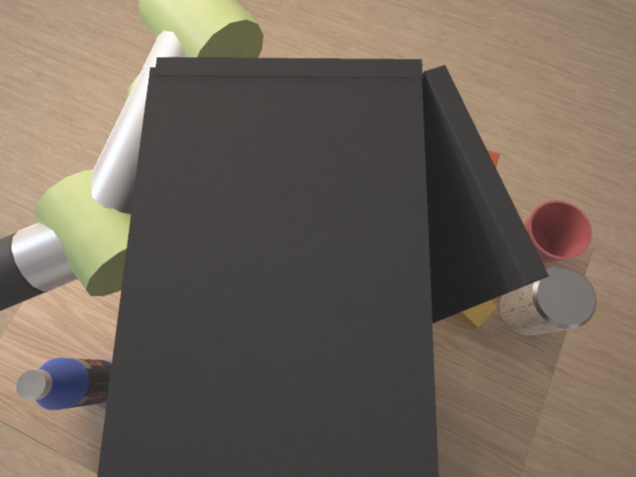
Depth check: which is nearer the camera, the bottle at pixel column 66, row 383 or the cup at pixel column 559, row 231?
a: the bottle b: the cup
a: the bottle
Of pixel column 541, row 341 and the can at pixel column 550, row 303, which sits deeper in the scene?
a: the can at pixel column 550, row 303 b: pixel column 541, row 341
b: pixel column 541, row 341
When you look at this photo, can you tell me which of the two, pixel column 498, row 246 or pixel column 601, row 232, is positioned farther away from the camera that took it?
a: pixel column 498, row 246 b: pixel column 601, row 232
b: pixel column 601, row 232
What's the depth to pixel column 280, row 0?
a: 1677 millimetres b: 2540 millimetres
a: 1677 millimetres
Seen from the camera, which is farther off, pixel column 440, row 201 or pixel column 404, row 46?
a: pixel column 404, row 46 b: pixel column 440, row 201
a: pixel column 404, row 46
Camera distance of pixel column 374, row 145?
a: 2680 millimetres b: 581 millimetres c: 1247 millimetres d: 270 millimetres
d: 270 millimetres
